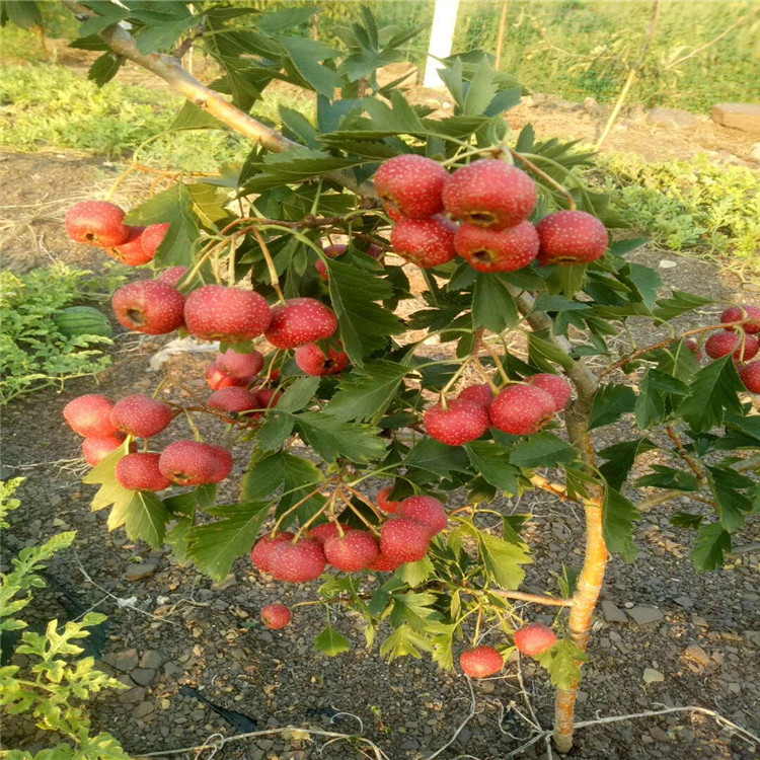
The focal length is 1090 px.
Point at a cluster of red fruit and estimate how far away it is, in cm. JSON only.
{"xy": [480, 217], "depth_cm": 31.2}
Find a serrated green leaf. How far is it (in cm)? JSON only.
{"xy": [367, 391], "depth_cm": 41.1}
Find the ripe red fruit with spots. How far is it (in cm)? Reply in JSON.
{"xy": [489, 195], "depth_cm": 30.2}
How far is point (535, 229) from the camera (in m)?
0.330
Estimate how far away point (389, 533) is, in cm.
41.2
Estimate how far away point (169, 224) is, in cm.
40.9
